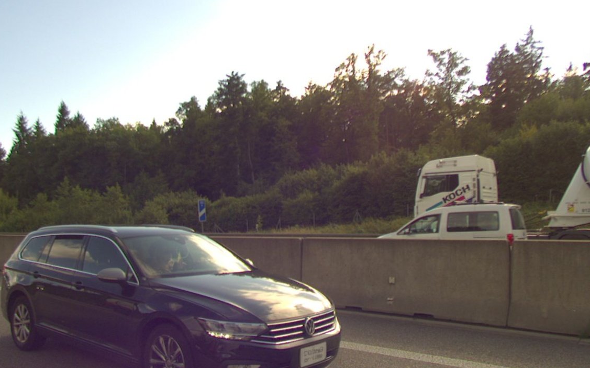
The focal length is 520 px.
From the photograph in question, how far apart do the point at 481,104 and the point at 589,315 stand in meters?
65.4

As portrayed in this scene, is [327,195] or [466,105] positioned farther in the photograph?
[466,105]

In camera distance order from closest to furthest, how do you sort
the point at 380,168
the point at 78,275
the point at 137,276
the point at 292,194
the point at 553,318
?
the point at 78,275, the point at 137,276, the point at 553,318, the point at 380,168, the point at 292,194

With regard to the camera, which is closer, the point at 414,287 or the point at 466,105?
the point at 414,287

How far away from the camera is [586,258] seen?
22.6 feet

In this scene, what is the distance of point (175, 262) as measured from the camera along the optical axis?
595 centimetres

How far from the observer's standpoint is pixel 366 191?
1641 inches

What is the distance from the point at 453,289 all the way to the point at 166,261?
13.7 ft

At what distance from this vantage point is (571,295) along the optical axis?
6896 millimetres

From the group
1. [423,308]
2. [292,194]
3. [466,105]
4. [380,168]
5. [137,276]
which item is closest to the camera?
[137,276]

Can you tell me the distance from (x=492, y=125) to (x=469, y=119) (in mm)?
5891

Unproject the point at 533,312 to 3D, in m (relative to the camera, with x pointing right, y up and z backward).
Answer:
(3.13, -1.67, -7.13)

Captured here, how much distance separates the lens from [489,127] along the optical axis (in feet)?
204

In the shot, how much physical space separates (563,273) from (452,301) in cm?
147

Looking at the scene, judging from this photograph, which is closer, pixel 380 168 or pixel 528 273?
pixel 528 273

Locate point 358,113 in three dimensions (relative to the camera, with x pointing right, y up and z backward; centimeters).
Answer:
(931, 1024, -8077)

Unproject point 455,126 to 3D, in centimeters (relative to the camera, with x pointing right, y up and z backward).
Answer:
(1944, 679, -6678)

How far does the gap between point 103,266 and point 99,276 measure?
133mm

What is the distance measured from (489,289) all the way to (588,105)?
1958 inches

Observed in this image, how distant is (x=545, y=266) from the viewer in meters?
7.13

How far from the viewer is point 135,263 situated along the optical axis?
19.8ft

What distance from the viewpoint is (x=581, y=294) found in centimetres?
688

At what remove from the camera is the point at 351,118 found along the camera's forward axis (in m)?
80.5
